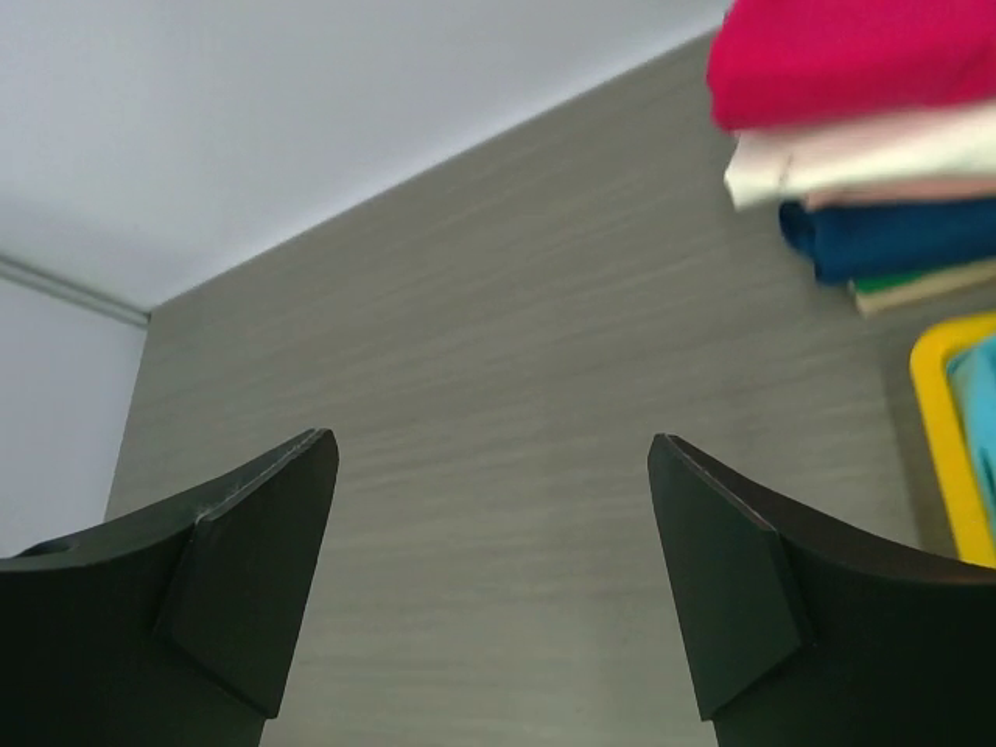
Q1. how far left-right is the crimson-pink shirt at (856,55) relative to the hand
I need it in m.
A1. Roughly 0.151 m to the right.

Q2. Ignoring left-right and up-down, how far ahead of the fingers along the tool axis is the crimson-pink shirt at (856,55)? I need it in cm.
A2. Around 18.3 cm forward.

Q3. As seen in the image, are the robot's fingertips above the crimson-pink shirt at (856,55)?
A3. No.

